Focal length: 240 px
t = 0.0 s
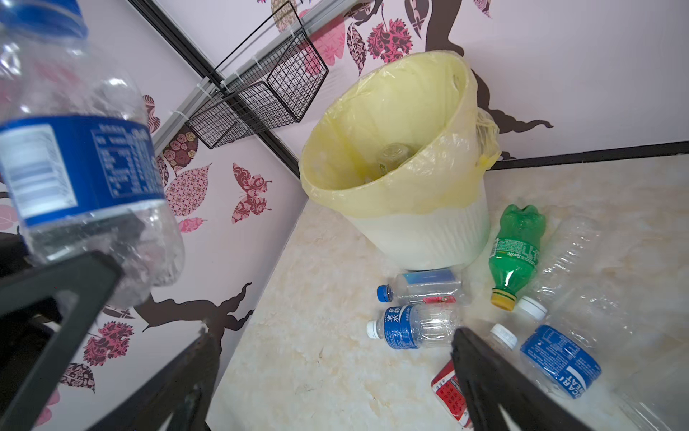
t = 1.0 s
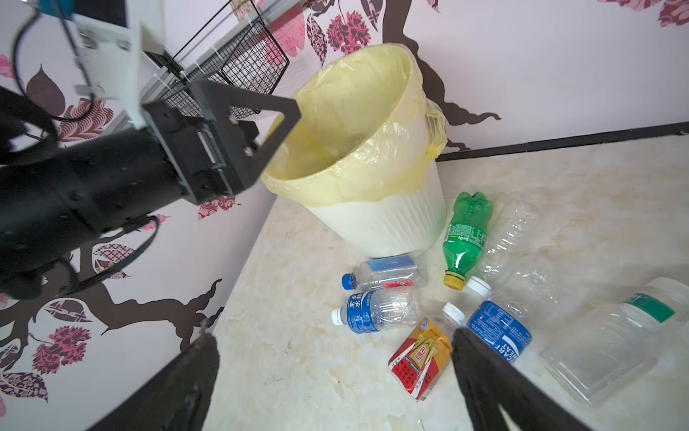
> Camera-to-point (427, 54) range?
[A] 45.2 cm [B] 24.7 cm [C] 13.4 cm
[A]
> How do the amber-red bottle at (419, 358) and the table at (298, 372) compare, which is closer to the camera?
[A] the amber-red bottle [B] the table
[A]
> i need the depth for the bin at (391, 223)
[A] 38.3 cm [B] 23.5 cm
[A]
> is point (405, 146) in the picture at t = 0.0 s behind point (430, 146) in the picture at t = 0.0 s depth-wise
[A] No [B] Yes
[B]
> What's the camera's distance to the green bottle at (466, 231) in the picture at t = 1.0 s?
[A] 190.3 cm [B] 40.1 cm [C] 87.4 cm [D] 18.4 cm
[B]
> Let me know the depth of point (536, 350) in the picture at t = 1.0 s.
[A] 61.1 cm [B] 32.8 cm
[B]
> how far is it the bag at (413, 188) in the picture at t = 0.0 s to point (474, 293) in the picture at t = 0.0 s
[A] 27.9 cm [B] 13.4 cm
[A]
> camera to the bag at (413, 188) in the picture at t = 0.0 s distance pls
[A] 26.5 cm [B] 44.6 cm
[A]
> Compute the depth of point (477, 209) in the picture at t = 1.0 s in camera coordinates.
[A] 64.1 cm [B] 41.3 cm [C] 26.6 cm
[B]
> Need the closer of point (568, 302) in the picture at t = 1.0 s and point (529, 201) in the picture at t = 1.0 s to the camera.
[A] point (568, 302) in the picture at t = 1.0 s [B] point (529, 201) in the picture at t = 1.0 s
[A]
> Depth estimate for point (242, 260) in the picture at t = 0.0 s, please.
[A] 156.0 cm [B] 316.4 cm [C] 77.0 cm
[C]
